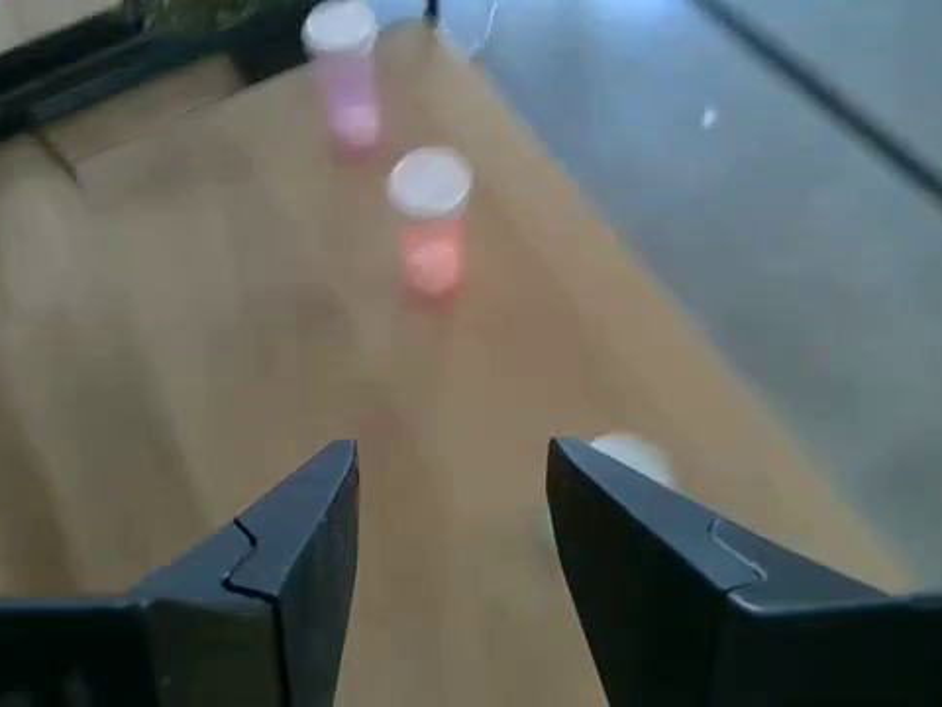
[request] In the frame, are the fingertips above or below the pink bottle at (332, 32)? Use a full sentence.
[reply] In the frame, the fingertips are below the pink bottle at (332, 32).
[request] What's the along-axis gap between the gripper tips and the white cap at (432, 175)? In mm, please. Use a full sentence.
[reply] Projected onto the approach axis, the distance from the fingertips to the white cap at (432, 175) comes to 121 mm.
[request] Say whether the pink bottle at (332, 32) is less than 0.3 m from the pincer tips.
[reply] Yes.
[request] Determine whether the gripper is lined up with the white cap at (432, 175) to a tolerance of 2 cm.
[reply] No.
